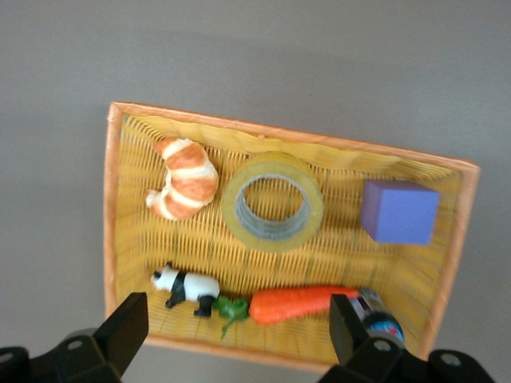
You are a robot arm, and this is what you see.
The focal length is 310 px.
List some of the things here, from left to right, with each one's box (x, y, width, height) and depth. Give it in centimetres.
- wicker basket: [104, 102, 375, 270], 38.3 cm
- toy croissant: [145, 138, 73, 83], 34.5 cm
- toy panda: [151, 262, 69, 55], 39.5 cm
- yellow tape roll: [222, 152, 102, 100], 36.4 cm
- orange toy carrot: [249, 286, 110, 39], 39.8 cm
- small bottle: [351, 289, 53, 53], 37.5 cm
- blue cube: [361, 180, 78, 65], 33.1 cm

